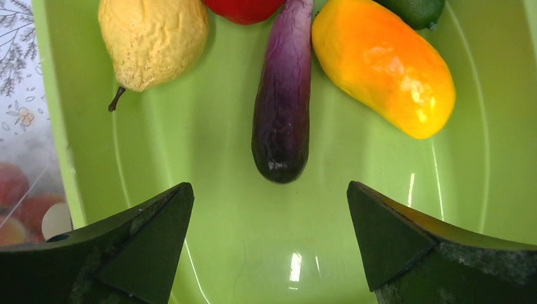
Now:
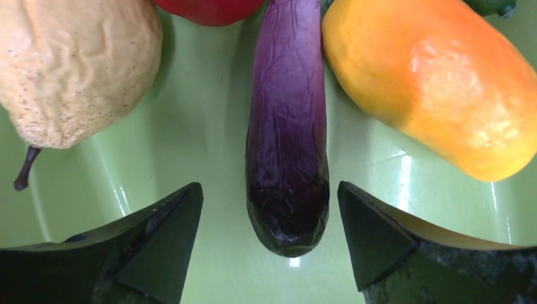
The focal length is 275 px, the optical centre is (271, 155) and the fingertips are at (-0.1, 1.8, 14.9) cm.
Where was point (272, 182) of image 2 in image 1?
[270, 121]
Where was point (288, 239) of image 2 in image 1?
[277, 163]
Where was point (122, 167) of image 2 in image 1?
[167, 120]
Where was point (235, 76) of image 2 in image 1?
[253, 61]
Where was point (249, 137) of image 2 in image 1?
[257, 94]
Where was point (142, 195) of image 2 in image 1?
[178, 142]
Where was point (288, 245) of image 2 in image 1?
[277, 169]
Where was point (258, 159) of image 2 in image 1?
[262, 107]
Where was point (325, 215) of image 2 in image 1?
[304, 150]
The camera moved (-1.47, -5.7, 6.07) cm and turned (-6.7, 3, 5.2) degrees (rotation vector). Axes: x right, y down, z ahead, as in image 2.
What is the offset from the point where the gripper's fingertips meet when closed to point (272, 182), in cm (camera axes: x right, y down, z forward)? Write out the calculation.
Same point in image 1: (270, 121)
Lens distortion: small
Without the rotation = (270, 121) rotated by (6.7, -3, -5.2) degrees = (251, 89)
Shift in y = 89 - 182 = -93 px
Pixels from centre = 89 - 155 = -66 px
Depth = (focal length * move down - pixels from centre * move ahead) / shift = (275 * (-5.7) - (-66) * 6.07) / (-93) = (-1567.5 - (-400.62)) / (-93) = -1166.88 / (-93) = 12.5 cm
Right of the camera = (x - centre x) * depth / focal length = (272 - 271) * 12.5 / 275 = 0.0 cm
Down from the camera = (y - centre y) * depth / focal length = (182 - 155) * 12.5 / 275 = 1.2 cm
Offset = (right, down, depth) - fingertips = (0.0, 1.2, 12.5) - (-0.1, 1.8, 14.9) = (0.1, -0.6, -2.4) cm
Is that point where the fingertips would close? no
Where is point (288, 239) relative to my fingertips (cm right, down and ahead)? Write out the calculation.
Same point in image 1: (277, 163)
Lens distortion: small
Without the rotation = (277, 163) rotated by (6.7, -3, -5.2) degrees = (262, 131)
Shift in y = 131 - 239 = -108 px
Pixels from centre = 131 - 155 = -24 px
Depth = (focal length * move down - pixels from centre * move ahead) / shift = (275 * (-5.7) - (-24) * 6.07) / (-108) = (-1567.5 - (-145.68)) / (-108) = -1421.82 / (-108) = 13.2 cm
Right of the camera = (x - centre x) * depth / focal length = (288 - 271) * 13.2 / 275 = 0.8 cm
Down from the camera = (y - centre y) * depth / focal length = (239 - 155) * 13.2 / 275 = 4.0 cm
Offset = (right, down, depth) - fingertips = (0.8, 4.0, 13.2) - (-0.1, 1.8, 14.9) = (0.9, 2.2, -1.7) cm
Is that point where the fingertips would close? maybe
